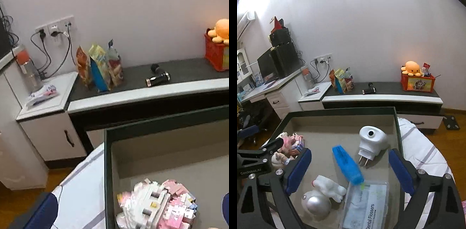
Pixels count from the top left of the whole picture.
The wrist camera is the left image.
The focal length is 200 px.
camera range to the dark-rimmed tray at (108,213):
13.4 centimetres
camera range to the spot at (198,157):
21.0 centimetres
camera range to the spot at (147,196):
13.8 centimetres
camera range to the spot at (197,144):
21.4 centimetres
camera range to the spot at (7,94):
94.5 centimetres
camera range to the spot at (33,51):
114.7 centimetres
